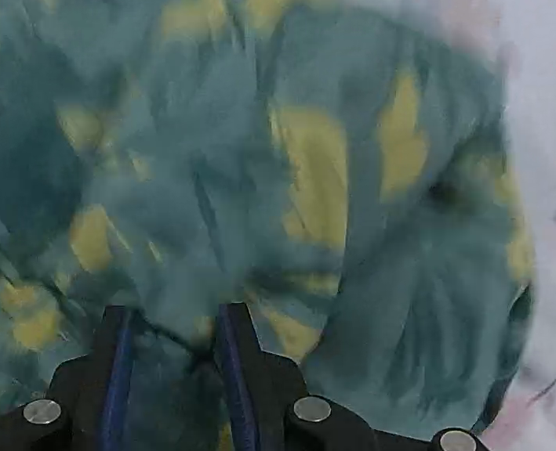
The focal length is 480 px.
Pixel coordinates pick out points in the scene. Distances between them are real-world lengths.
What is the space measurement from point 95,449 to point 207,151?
84 mm

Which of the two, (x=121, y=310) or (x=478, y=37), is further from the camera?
(x=478, y=37)

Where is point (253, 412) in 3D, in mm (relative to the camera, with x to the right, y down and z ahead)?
(-3, 33, 80)

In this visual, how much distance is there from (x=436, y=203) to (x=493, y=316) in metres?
0.039

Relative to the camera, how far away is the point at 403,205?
5.32 inches

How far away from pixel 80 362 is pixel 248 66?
9.0 centimetres

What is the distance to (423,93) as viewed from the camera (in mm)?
139

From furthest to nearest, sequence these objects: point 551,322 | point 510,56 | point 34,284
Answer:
point 510,56, point 551,322, point 34,284

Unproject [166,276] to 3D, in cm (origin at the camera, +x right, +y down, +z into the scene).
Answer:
(-2.9, 1.3, 12.2)

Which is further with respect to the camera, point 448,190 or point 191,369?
point 448,190

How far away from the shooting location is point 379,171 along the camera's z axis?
5.26 inches

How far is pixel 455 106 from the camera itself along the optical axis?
14.0 cm

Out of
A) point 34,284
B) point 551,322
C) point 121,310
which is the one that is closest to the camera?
point 121,310

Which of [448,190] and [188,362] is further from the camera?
[448,190]

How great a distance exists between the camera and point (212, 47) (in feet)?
0.441

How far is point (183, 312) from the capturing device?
12.3 cm

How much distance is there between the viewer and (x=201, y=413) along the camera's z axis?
4.62 inches

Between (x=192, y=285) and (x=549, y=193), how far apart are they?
141mm

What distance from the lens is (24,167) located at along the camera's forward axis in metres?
0.140

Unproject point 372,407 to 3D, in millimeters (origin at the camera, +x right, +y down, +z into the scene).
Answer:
(28, 51, 129)

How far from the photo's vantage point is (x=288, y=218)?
123mm

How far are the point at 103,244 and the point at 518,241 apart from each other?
0.124 metres
